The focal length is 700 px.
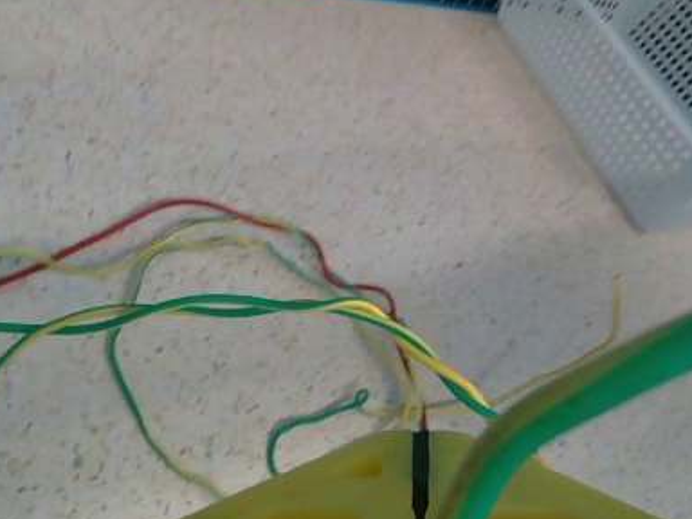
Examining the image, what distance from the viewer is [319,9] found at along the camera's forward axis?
1.891 ft

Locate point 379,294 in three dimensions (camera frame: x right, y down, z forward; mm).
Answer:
(20, 20, 422)

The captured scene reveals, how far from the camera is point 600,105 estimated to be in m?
0.564

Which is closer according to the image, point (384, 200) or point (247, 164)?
point (247, 164)

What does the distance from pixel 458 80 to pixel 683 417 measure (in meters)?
0.322

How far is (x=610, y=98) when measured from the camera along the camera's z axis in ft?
1.809

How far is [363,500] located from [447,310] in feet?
1.205

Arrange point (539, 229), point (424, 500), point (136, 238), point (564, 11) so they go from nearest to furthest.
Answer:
point (424, 500) < point (136, 238) < point (539, 229) < point (564, 11)

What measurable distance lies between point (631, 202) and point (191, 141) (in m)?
0.356

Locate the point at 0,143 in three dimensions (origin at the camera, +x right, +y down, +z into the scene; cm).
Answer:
(-18.2, -6.2, 38.5)

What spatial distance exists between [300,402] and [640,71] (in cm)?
35.8

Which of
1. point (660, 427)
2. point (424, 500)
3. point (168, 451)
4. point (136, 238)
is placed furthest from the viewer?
point (660, 427)

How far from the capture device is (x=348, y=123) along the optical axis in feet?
1.656

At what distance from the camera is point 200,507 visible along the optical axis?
12.46 inches

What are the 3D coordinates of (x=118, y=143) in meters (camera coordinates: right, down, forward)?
(-0.131, -0.068, 0.414)

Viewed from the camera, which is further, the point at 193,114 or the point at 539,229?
the point at 539,229

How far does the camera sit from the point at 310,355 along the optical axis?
38.1 centimetres

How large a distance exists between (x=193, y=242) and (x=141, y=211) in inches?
1.25

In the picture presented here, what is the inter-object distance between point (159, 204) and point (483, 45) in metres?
0.383

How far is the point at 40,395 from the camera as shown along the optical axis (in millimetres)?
318

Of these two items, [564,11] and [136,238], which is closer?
[136,238]

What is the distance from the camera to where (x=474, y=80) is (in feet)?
1.988

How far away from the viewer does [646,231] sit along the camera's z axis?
56.6 cm
